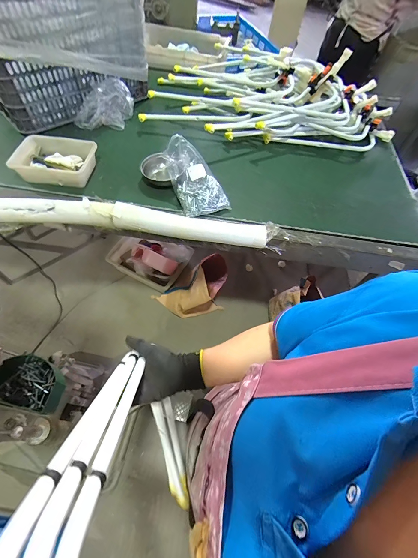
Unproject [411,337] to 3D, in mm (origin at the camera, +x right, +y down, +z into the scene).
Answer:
(148, 43, 184)

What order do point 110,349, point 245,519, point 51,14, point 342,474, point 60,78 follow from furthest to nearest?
point 110,349 → point 60,78 → point 51,14 → point 245,519 → point 342,474

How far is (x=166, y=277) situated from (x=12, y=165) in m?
0.978

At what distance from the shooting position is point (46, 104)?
945mm

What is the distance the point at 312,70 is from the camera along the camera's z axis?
1.204 m

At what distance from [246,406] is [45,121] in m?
1.236

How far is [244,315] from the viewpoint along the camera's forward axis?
5.568ft

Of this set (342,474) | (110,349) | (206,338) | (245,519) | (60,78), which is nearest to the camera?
(342,474)

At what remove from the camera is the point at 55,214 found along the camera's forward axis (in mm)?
784

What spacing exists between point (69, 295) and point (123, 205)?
1.030 meters

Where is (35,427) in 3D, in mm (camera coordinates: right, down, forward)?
(-287, 245, 417)

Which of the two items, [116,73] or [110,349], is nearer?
[116,73]

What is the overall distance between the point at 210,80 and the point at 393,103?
4.549 ft

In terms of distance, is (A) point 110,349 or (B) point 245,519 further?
(A) point 110,349

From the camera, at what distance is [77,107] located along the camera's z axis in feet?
3.344

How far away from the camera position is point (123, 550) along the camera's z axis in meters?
1.036

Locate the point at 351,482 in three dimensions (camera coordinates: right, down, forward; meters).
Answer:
(0.090, 0.128, 0.158)

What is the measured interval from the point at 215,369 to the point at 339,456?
268 mm

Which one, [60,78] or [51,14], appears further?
[60,78]

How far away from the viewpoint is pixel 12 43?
0.768m

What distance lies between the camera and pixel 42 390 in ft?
1.836

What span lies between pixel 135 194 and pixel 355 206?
32.55 inches

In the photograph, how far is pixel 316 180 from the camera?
1.039 metres
